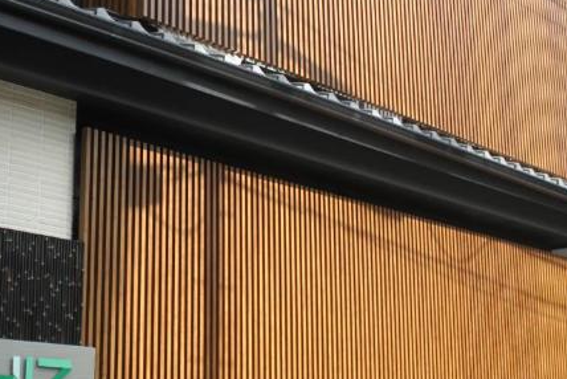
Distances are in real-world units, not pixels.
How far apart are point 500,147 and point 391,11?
7.63 ft

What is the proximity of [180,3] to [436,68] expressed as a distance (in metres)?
4.32

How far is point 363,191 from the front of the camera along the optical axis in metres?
11.4

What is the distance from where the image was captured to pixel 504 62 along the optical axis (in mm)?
13679

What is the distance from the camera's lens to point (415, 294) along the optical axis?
11532 mm

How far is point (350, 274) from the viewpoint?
10.7 meters

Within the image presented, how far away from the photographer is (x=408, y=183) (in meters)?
11.5

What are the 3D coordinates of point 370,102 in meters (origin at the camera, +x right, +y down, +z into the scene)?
(0.85, -0.87, 11.26)

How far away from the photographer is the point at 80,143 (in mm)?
8450

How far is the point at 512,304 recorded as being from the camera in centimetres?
1307

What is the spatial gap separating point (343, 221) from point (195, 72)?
8.92 ft

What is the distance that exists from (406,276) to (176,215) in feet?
10.9

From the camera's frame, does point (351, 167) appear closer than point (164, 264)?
No

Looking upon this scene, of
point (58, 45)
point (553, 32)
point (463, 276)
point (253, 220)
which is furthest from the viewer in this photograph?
point (553, 32)

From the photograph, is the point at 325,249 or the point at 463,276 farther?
the point at 463,276

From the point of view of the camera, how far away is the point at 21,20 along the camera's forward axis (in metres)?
7.42

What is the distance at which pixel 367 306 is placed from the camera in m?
10.8

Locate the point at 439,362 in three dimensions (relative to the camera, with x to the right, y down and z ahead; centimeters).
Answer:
(154, 173, 1162)

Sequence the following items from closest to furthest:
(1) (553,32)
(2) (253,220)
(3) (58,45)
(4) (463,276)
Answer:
(3) (58,45) → (2) (253,220) → (4) (463,276) → (1) (553,32)

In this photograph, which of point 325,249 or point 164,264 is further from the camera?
point 325,249

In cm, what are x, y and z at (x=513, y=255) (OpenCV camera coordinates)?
(261, 74, 1332)

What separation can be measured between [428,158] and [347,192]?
35.7 inches

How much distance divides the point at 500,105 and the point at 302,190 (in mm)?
3929
